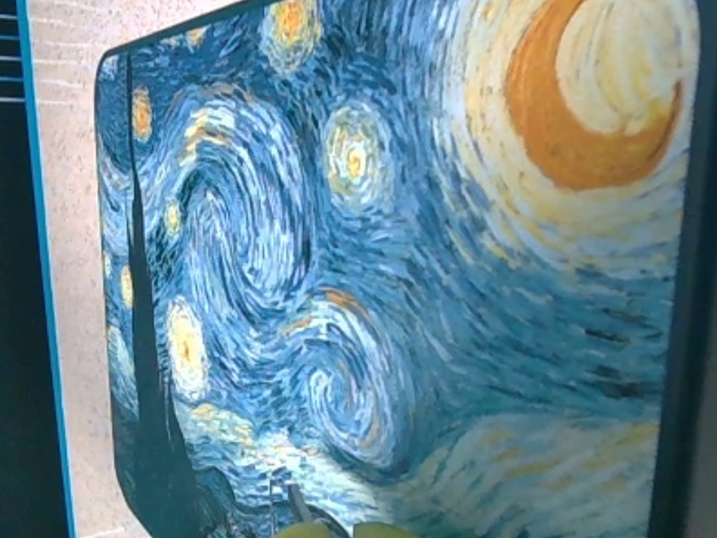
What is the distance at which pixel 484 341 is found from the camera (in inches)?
3.11

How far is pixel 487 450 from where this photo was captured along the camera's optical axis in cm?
8.0

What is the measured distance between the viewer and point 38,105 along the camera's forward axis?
571 mm

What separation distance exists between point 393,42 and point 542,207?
0.031 meters

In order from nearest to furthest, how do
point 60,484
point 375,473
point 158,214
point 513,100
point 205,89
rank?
point 513,100
point 375,473
point 205,89
point 158,214
point 60,484

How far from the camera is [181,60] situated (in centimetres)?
14.3

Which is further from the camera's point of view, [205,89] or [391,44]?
[205,89]

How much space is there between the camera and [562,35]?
68 millimetres

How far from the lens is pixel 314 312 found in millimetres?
107

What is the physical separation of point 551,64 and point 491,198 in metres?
0.015

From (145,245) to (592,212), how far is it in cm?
12.4

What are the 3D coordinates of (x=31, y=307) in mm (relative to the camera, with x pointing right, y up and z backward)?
(-309, -36, -657)

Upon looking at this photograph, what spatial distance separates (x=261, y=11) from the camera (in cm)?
11.5

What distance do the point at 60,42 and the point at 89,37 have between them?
0.073 metres

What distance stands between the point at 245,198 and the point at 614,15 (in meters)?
0.074

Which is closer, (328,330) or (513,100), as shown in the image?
(513,100)

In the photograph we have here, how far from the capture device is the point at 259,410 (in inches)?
4.96

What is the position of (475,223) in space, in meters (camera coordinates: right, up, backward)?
(0.013, 0.005, -0.079)

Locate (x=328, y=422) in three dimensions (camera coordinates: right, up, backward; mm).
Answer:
(-5, -23, -107)

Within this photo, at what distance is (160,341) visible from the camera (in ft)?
0.541

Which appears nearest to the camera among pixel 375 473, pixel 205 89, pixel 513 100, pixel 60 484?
pixel 513 100

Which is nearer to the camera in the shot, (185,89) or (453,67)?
(453,67)

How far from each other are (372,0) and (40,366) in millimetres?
662
